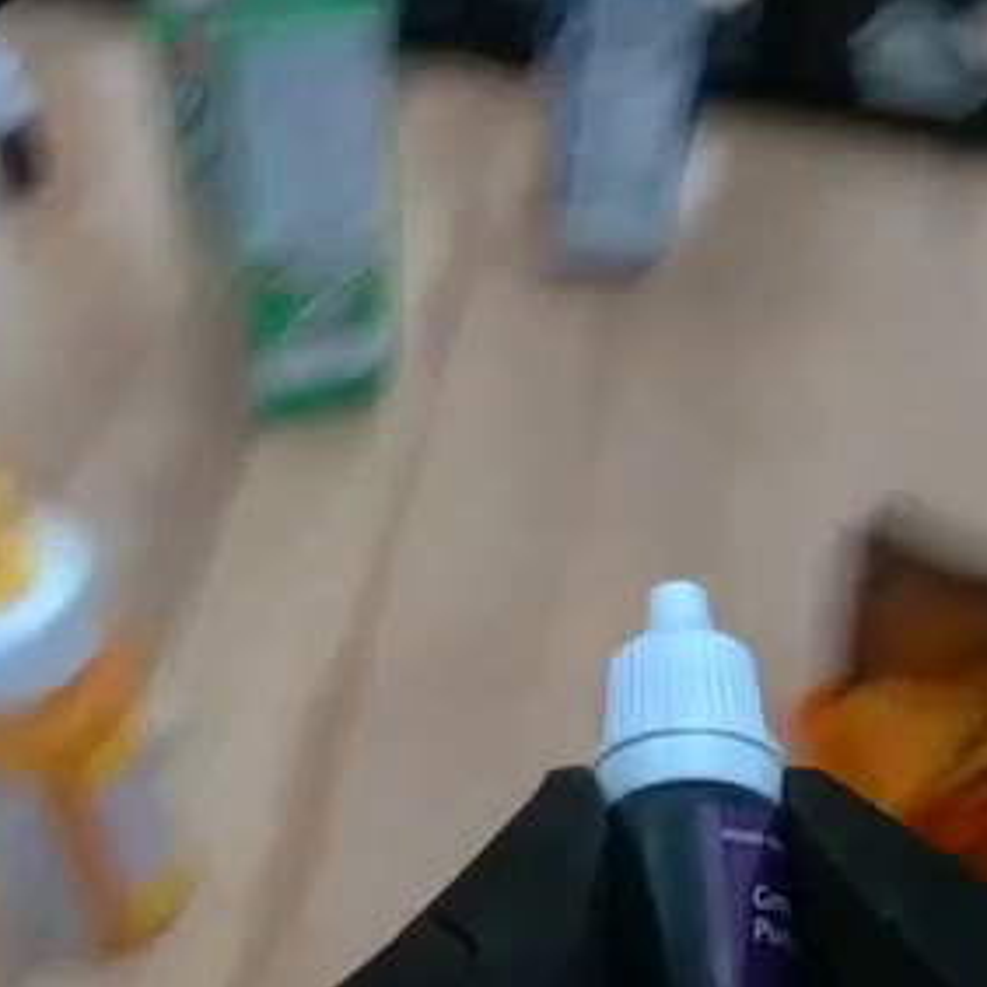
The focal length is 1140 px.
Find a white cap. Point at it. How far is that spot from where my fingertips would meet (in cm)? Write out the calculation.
Where the fingertips would meet: pixel (683, 815), depth ≈ 10.9 cm
White cap: pixel (666, 687), depth ≈ 11.1 cm
Ahead = object depth - fingertip depth = 11.1 - 10.9 = 0.2 cm
Right of the fingertips ≈ -0.1 cm
Down from the fingertips ≈ -1.2 cm
Total distance = sqrt(ahead^2 + right^2 + down^2) = sqrt(0.2^2 + (-0.1)^2 + (-1.2)^2) = 1.2 cm
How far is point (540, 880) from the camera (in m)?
0.081
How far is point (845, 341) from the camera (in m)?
0.407
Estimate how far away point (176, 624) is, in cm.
28.6
